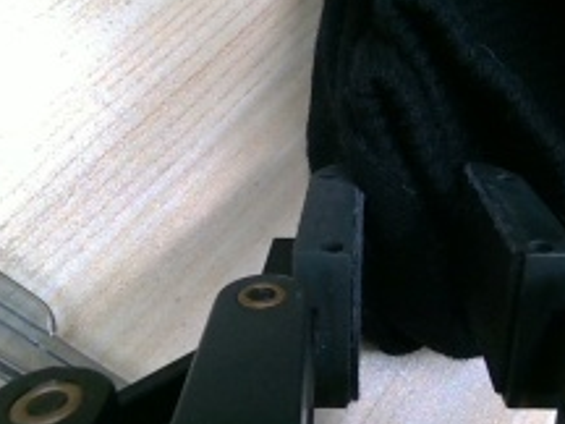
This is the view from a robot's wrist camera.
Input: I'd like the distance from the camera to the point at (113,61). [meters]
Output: About 0.113 m
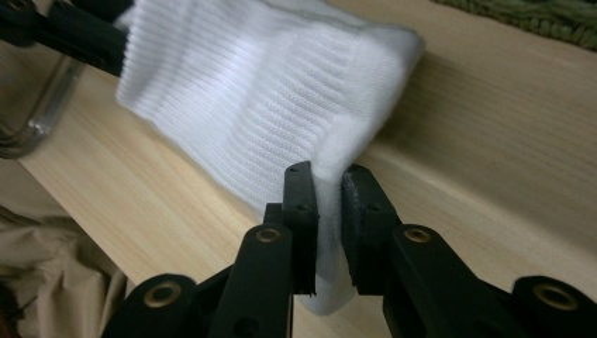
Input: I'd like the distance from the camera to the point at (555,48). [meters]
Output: About 0.107 m
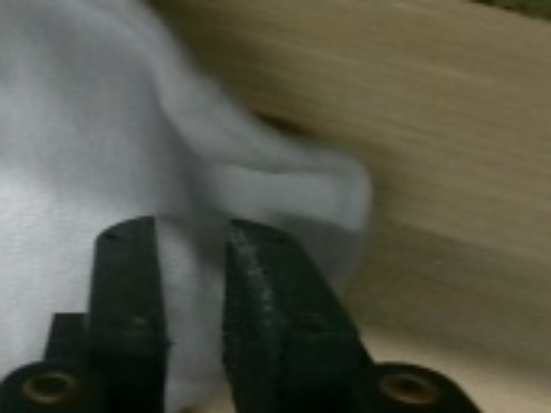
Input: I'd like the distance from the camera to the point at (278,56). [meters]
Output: About 0.130 m
